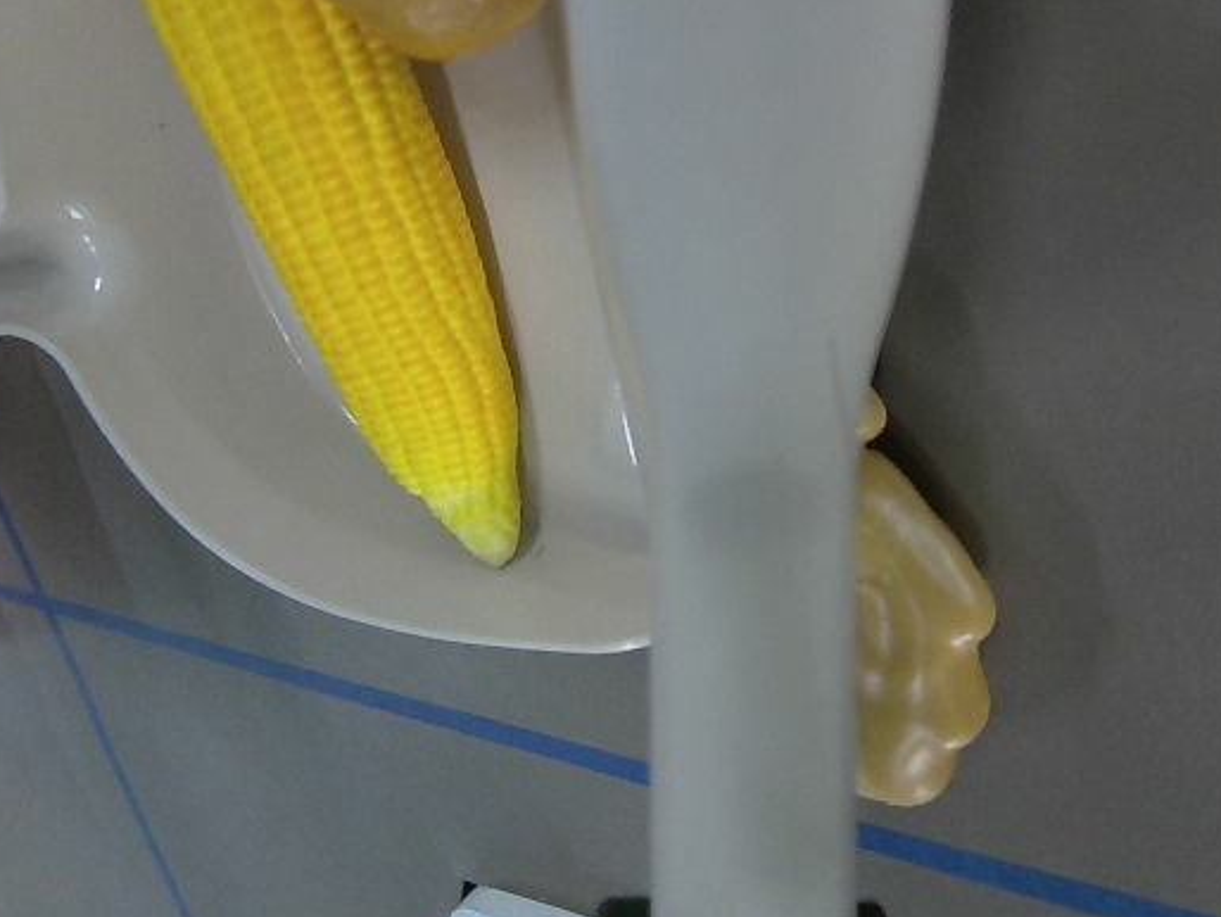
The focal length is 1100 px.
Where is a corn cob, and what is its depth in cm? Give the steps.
Pixel: (310, 108)
Edges: (250, 216), (433, 126)
Apparent size = sqrt((433 - 250)^2 + (216 - 126)^2) = 204 px
Physical size: about 4.4 cm
Distance = focal length * physical size / apparent size = 1100 * 4.4 / 204 = 23.7 cm
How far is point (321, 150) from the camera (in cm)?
22.7
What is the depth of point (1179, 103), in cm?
19.5
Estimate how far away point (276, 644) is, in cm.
44.9
